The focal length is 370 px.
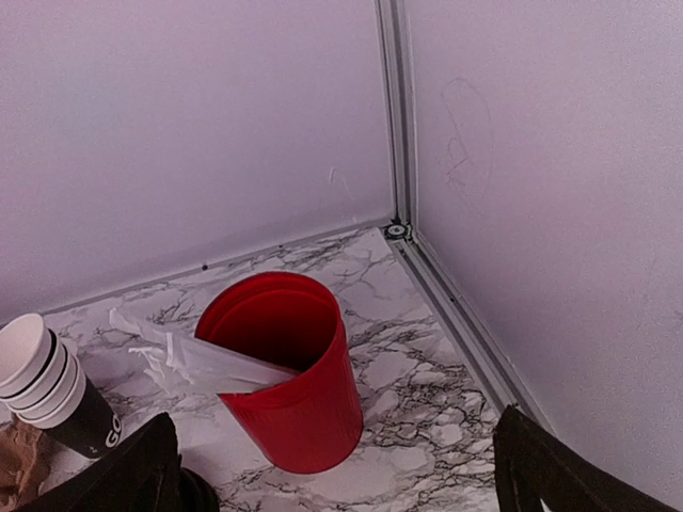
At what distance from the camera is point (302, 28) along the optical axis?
420 mm

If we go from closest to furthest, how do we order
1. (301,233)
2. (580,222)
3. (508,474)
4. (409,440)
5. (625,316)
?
1. (508,474)
2. (625,316)
3. (580,222)
4. (409,440)
5. (301,233)

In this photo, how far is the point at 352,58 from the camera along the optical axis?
18.08 inches

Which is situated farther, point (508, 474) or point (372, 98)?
point (372, 98)

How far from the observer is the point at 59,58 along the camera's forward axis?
34.8 cm

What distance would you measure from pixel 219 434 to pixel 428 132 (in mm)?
446

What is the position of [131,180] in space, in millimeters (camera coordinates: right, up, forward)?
(-294, 106, 477)

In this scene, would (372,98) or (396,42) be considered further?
(372,98)

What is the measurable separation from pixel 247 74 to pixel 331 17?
0.136 meters

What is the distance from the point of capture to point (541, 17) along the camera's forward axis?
0.672ft

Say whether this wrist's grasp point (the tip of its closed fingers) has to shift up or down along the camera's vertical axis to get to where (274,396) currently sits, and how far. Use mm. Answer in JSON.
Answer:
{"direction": "down", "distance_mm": 31}

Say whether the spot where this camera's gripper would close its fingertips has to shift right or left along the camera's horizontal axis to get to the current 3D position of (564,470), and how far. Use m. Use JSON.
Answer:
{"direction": "right", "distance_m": 0.049}

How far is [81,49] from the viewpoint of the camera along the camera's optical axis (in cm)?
35.3

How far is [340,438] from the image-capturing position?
27.2 centimetres

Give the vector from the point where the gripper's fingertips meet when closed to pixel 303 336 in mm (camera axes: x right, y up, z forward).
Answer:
(-26, -20, 220)

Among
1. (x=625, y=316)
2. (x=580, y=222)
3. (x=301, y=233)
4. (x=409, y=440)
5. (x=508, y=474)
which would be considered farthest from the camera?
(x=301, y=233)

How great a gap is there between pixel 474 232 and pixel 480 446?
0.246 meters

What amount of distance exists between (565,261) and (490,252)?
4.99 inches

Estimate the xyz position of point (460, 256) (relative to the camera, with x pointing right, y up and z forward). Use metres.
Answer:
(0.173, -0.005, 0.480)

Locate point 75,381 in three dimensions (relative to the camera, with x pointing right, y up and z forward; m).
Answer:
(-0.235, -0.117, 0.265)

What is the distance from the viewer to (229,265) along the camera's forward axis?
1.832 ft

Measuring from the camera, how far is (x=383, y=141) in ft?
1.781

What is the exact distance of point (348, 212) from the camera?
23.67 inches

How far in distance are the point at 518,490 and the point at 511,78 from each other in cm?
30.7

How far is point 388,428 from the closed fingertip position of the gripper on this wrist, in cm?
25.5

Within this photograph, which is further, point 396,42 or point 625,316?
point 396,42

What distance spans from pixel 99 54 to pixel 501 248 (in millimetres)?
548
